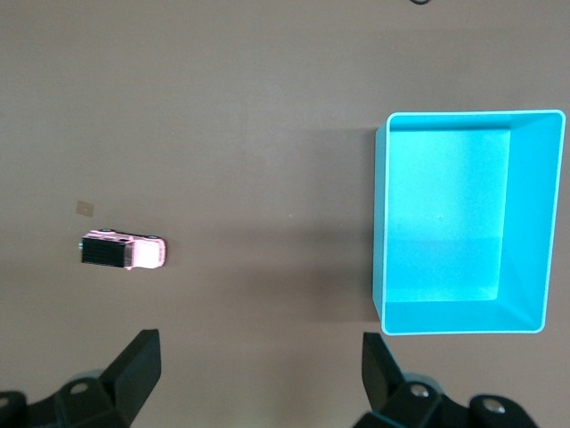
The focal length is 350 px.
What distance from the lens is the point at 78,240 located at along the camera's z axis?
0.597m

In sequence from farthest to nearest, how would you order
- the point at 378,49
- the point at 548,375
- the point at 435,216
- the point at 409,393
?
the point at 548,375, the point at 435,216, the point at 378,49, the point at 409,393

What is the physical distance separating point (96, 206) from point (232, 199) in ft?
0.769

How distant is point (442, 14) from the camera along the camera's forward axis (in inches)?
21.09

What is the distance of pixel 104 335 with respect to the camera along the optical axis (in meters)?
0.622

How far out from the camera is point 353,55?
0.546 meters

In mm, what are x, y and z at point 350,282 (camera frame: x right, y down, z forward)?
(110, 116, 600)

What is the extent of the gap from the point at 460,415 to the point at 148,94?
0.594 meters

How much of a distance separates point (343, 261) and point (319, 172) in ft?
0.519

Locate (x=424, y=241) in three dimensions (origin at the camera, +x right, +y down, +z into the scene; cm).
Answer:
(23.4, 4.4, 58.6)

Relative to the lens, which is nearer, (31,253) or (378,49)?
(378,49)

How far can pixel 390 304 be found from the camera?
595 millimetres

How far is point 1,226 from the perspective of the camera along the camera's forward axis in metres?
0.595

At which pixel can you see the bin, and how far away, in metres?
(382,224), 0.500 metres

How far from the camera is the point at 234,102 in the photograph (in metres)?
0.560

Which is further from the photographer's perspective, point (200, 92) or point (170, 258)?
point (170, 258)

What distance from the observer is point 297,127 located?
564 mm

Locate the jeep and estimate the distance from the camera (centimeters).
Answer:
[126,252], 52.2 centimeters

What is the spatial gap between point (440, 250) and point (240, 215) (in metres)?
0.346
